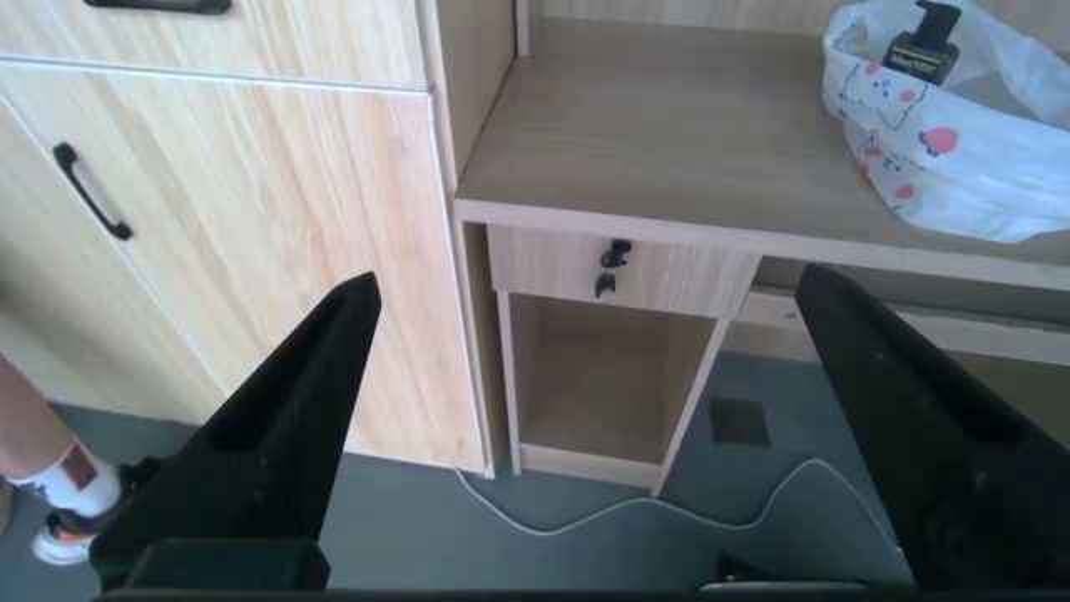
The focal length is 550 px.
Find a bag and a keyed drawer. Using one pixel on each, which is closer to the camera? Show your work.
Bag: pixel (963, 159), depth ≈ 48.6 cm
Keyed drawer: pixel (674, 278), depth ≈ 60.0 cm
Comparison: 48.6 < 60.0
Answer: bag
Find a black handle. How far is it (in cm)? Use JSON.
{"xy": [64, 153], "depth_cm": 56.2}
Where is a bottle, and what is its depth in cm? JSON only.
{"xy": [920, 56], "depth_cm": 56.8}
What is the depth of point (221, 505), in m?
0.074
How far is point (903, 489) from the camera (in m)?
0.091
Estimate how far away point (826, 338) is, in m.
0.117
